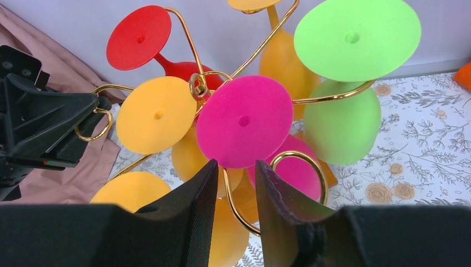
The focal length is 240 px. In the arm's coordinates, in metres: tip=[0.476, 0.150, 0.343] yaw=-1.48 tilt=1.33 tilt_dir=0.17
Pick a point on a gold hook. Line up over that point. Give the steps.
Gold hook: pixel (99, 110)
Spot straight below the gripper: (297, 221)
Gap right in the picture ~ -0.139 m
Gap up in the picture ~ 0.071 m
Picture right, in the arm's axes = (cos(yaw), sin(yaw)) = (cos(-1.48), sin(-1.48)) = (0.091, -0.996)
Picture up, in the arm's axes = (-sin(yaw), cos(yaw)) = (0.996, 0.091)
Move = gap right * picture right + gap up * picture up = -0.139 * (0.091, -0.996) + 0.071 * (0.996, 0.091) = (0.058, 0.145) m
Goal = tip + move = (0.476, 0.150) + (0.058, 0.145) = (0.534, 0.295) m
Distance to move = sqrt(0.058**2 + 0.145**2) = 0.156 m
Lined up already (within 0.02 m)? 0.156 >= 0.02, so no
